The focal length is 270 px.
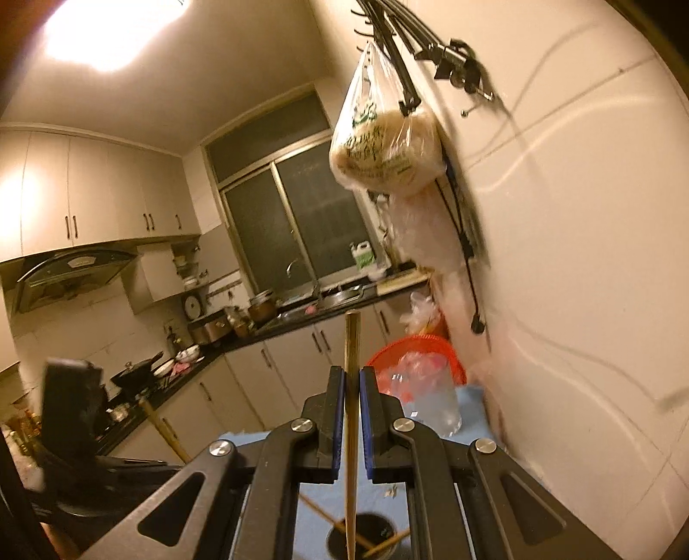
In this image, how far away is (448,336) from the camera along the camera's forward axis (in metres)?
1.253

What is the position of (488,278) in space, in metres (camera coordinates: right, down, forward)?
(0.293, -0.052, 0.497)

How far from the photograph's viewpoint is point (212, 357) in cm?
154.0

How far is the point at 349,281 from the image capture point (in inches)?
77.47

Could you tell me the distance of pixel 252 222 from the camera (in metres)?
2.067

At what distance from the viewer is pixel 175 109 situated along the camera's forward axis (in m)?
1.230

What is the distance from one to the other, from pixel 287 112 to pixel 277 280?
1496mm

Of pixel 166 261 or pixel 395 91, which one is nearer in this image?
pixel 395 91

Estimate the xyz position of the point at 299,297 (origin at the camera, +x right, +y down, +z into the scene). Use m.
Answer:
(-0.401, -0.057, 2.136)

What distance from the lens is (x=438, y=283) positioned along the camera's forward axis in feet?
3.788

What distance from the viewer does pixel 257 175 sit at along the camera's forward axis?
6.444 feet

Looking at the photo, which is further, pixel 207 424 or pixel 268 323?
pixel 268 323

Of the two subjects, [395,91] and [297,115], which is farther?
[297,115]

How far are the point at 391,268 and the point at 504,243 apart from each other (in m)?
1.512

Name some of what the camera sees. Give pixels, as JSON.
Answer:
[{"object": "clear glass pitcher", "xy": [431, 396]}, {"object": "black holder", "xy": [366, 536]}]

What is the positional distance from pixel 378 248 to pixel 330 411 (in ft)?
6.381

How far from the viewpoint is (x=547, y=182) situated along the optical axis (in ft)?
0.654

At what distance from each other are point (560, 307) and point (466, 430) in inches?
11.34
